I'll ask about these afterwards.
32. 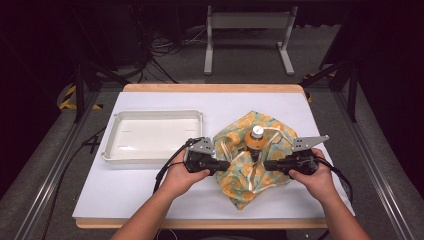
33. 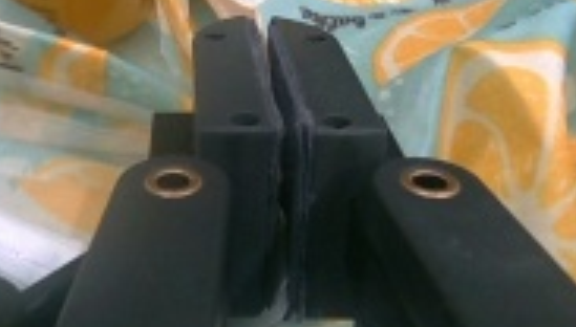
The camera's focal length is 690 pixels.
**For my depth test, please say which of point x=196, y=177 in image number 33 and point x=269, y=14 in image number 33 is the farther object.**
Comparing how far point x=196, y=177 in image number 33 and point x=269, y=14 in image number 33 are from the camera, the farther is point x=269, y=14 in image number 33.

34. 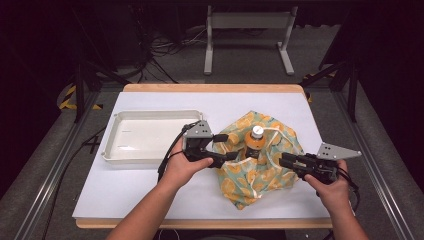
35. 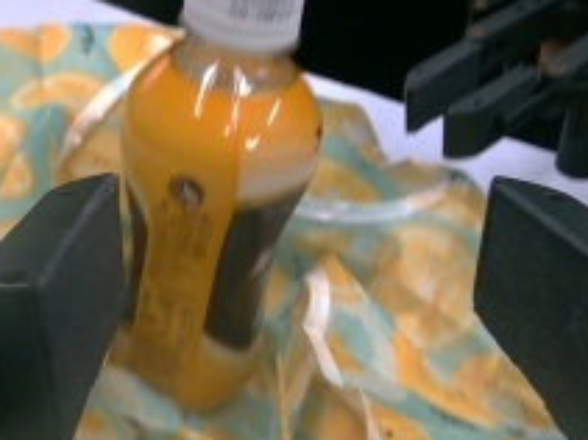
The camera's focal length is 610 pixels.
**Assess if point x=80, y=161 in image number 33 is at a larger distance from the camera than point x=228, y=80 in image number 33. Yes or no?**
yes

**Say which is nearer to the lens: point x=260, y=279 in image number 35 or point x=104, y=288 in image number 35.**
Depth-wise, of point x=260, y=279 in image number 35 and point x=104, y=288 in image number 35, the nearer is point x=104, y=288 in image number 35.

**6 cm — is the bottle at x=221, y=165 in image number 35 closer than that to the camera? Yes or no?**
no

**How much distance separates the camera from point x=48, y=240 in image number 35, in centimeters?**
The camera is separated from point x=48, y=240 in image number 35 by 7.9 cm.

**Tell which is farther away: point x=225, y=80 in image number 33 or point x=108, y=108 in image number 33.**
When point x=225, y=80 in image number 33 and point x=108, y=108 in image number 33 are compared by camera distance, the farther is point x=108, y=108 in image number 33.

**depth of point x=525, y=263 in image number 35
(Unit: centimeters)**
The distance between the lens and point x=525, y=263 in image number 35 is 9.3 cm.

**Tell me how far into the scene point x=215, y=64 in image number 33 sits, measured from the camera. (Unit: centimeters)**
The camera is separated from point x=215, y=64 in image number 33 by 9.7 cm.

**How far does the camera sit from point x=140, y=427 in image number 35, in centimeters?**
Point x=140, y=427 in image number 35 lies at roughly 19.7 cm from the camera.

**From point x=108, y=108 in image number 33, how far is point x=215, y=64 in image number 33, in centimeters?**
Measured point to point, point x=108, y=108 in image number 33 and point x=215, y=64 in image number 33 are 5.7 cm apart.

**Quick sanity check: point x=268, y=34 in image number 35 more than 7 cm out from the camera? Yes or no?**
yes

